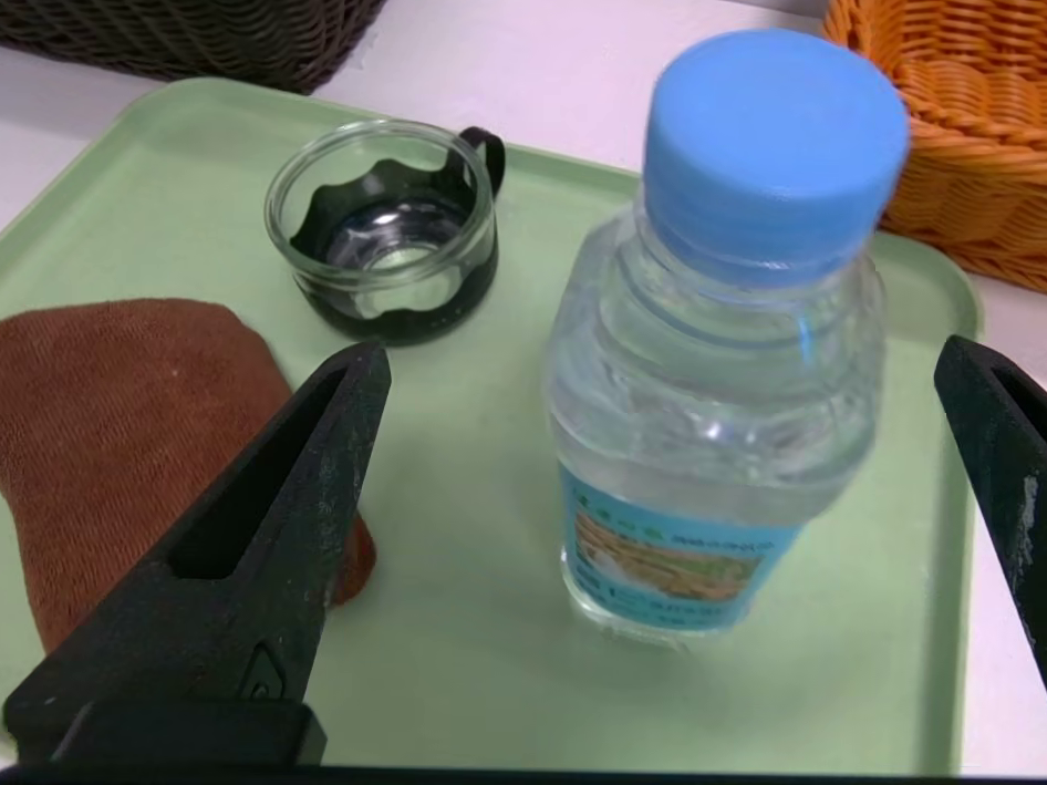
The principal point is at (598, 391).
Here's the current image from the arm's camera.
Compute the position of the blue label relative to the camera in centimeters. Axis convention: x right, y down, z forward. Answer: (1.6, 3.9, 15.6)
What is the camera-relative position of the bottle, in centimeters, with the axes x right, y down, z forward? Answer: (1.7, -0.2, 11.0)
